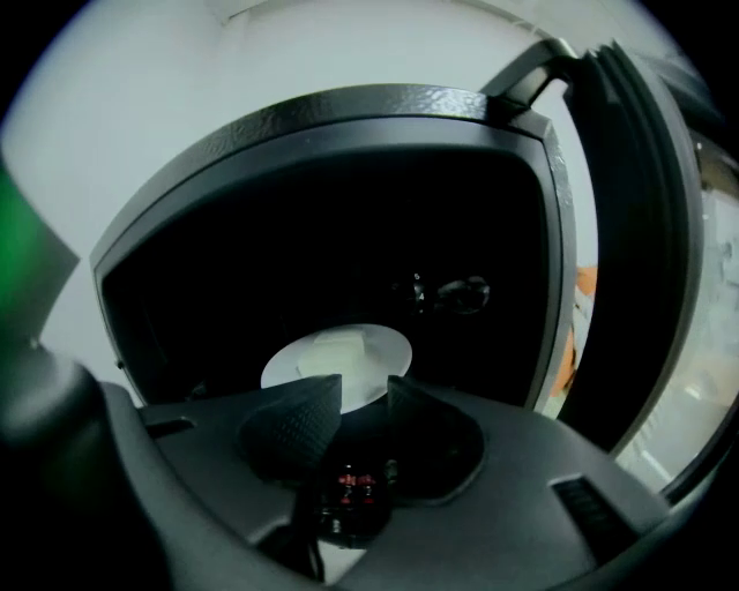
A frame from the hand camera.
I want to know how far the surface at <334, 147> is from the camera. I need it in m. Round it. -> About 0.05 m
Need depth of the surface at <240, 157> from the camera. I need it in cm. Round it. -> About 5 cm
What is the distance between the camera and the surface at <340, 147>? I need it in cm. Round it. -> About 5 cm
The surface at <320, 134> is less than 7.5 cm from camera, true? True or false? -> True
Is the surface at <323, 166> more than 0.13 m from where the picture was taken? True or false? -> False
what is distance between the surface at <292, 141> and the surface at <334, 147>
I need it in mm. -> About 15 mm
